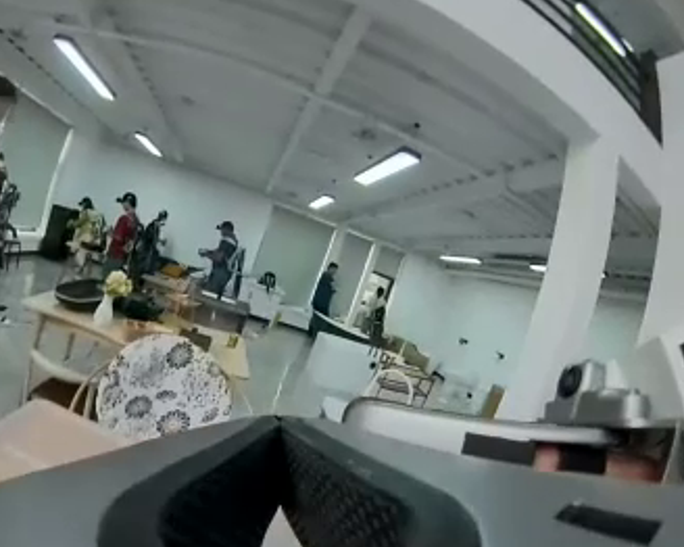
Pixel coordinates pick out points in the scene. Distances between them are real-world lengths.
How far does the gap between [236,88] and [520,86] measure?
2269 millimetres

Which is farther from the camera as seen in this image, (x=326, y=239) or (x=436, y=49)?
(x=326, y=239)

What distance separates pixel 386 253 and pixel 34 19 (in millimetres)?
5267

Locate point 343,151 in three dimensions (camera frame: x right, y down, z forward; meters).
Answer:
(0.042, -1.350, 3.385)

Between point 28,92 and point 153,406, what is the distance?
15.640 feet

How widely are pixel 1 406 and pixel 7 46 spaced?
12.655ft

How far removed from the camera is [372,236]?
503.5 cm

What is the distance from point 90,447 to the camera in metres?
0.404

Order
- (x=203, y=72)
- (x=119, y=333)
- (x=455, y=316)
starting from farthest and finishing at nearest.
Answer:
(x=455, y=316) > (x=203, y=72) > (x=119, y=333)

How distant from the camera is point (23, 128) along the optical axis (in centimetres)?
270.5

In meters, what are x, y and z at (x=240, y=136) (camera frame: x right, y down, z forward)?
(-1.239, -1.765, 3.664)

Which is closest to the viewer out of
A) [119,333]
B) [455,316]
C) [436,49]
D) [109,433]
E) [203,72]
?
[109,433]

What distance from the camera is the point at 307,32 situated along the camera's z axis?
1622 mm

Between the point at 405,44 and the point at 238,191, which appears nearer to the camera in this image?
the point at 405,44

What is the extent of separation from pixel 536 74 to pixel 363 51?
0.991 meters

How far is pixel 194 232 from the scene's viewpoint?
428.2cm

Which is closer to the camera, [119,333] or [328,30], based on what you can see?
[119,333]

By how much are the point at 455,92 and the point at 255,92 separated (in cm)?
169.6

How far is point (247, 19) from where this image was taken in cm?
156.8

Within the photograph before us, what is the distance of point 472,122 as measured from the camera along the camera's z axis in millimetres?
2124

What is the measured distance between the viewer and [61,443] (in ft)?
1.214

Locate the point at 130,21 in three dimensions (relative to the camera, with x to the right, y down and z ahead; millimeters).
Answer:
(-1481, -1928, 1613)

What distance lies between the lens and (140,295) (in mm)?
1652
